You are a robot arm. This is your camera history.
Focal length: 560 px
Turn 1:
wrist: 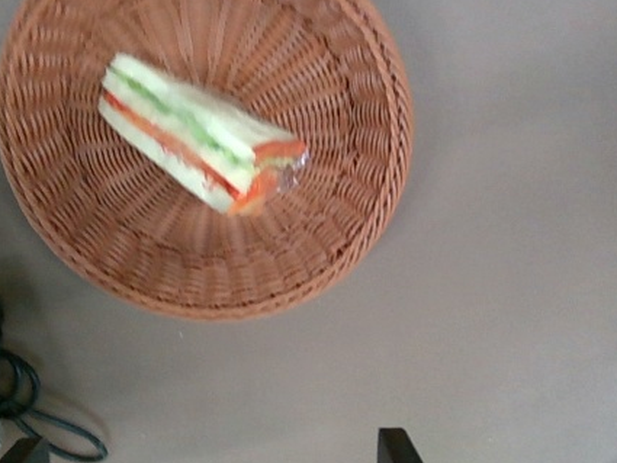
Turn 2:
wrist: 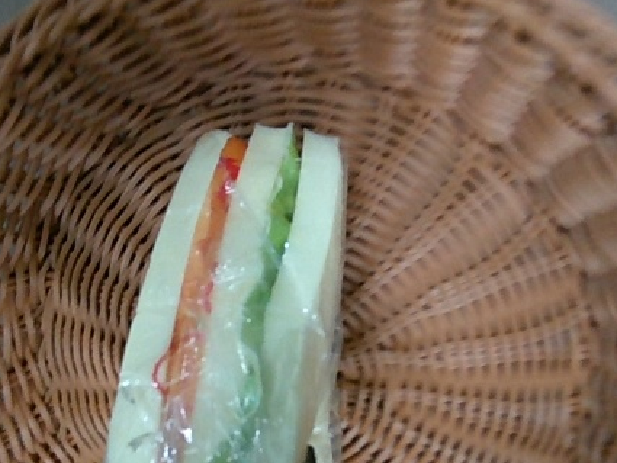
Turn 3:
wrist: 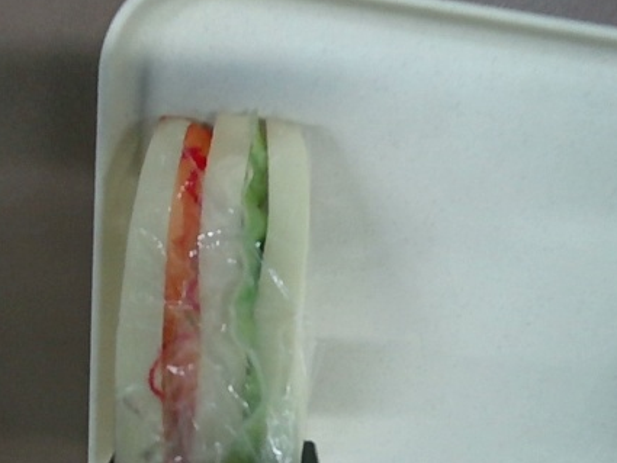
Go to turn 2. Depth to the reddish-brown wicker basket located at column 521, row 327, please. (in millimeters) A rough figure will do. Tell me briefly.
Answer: Around 200 mm.
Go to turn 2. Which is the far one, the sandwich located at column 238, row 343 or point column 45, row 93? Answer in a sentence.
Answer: My answer is point column 45, row 93.
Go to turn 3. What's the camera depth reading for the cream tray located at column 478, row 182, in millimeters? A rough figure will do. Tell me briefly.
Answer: 193 mm from the camera.
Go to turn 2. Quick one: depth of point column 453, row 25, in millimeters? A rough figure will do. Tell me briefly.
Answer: Approximately 161 mm.
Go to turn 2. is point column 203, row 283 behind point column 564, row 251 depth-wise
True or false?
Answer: False.
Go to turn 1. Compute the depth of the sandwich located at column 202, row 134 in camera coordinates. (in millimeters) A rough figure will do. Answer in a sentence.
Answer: The sandwich located at column 202, row 134 sits about 383 mm away.
